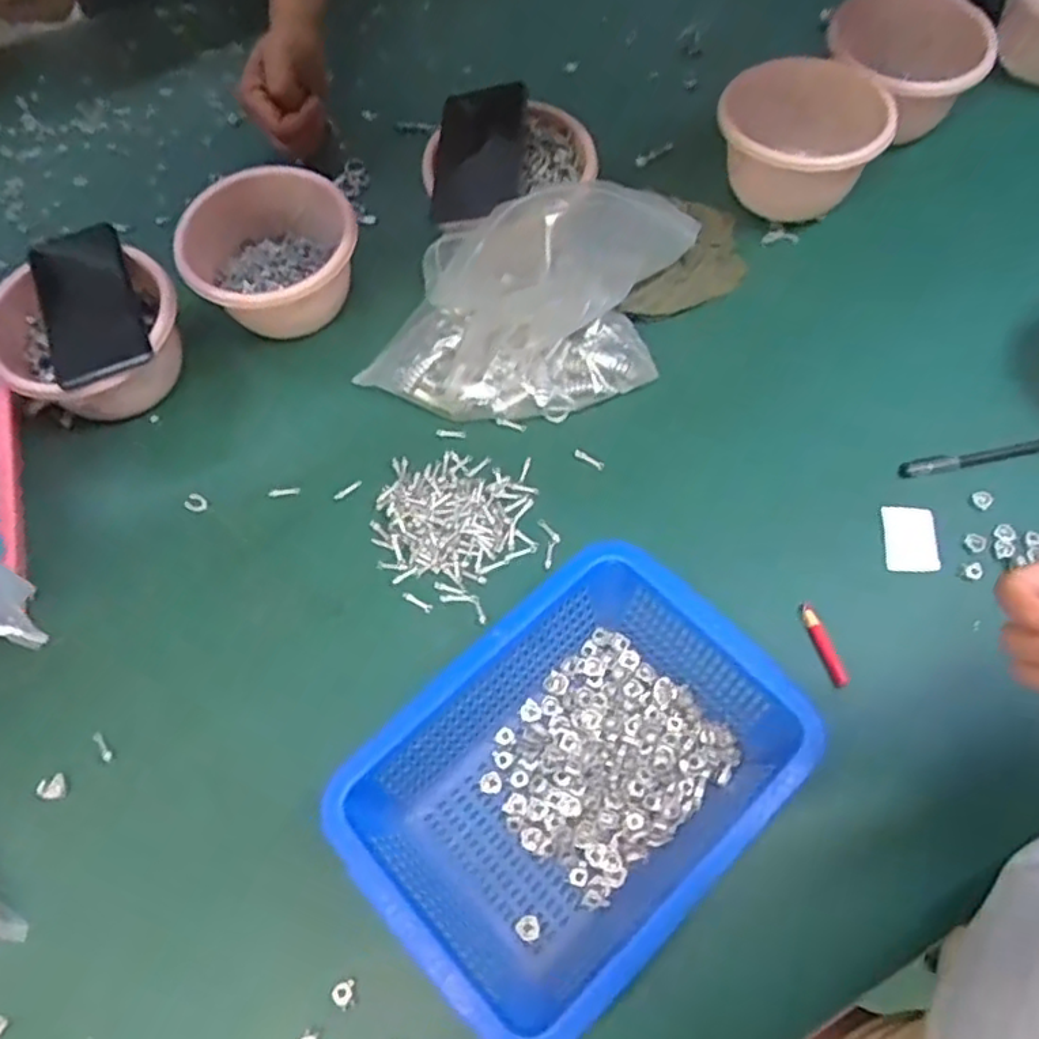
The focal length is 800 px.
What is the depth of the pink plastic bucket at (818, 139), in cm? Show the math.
Opposite edges: (716, 119), (898, 119)
True span across the line of sight ≈ 17.3 cm
Span in pixels = 898 - 716 = 182 px
Depth = focal length * true span / span in pixels = 800 * 17.3 / 182 = 76.0 cm
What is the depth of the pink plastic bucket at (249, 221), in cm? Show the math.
Opposite edges: (173, 241), (358, 241)
True span across the line of sight ≈ 16.4 cm
Span in pixels = 358 - 173 = 185 px
Depth = focal length * true span / span in pixels = 800 * 16.4 / 185 = 70.9 cm
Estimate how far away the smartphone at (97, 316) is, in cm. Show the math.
Opposite edges: (67, 233), (108, 376)
True span across the line of sight ≈ 11.9 cm
Span in pixels = sqrt((108 - 67)^2 + (376 - 233)^2) = 149 px
Depth = focal length * true span / span in pixels = 800 * 11.9 / 149 = 63.9 cm
